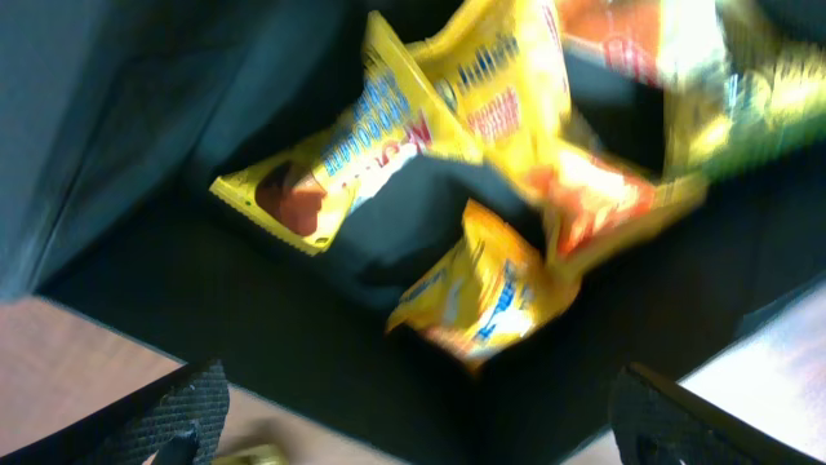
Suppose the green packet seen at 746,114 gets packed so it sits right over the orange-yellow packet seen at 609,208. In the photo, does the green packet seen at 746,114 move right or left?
Left.

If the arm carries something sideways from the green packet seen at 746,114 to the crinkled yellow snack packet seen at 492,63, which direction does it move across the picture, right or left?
Left.

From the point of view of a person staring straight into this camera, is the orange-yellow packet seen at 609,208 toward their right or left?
Left.

